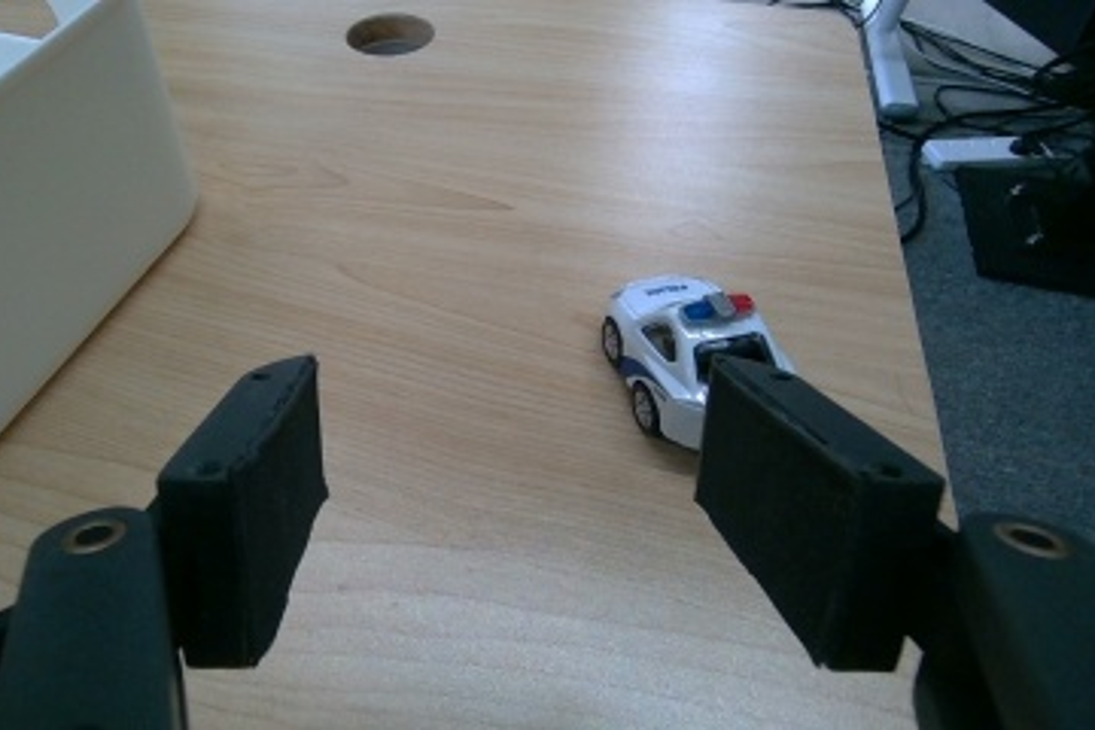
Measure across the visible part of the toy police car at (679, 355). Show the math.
Actual span ≈ 4.2 cm
Edges: (629, 386), (756, 310)
Apparent span = √((756 − 629)² + (386 − 310)²) = 148 px
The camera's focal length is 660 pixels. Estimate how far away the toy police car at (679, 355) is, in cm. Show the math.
Depth = focal length × actual span ÷ apparent span = 660 × 4.2 ÷ 148 = 18.7 cm
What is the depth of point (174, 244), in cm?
26.3
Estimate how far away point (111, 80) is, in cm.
20.1
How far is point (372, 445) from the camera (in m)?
0.204
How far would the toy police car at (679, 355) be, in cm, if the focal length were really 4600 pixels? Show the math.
Depth = focal length × actual span ÷ apparent span = 4600 × 4.2 ÷ 148 = 130.5 cm
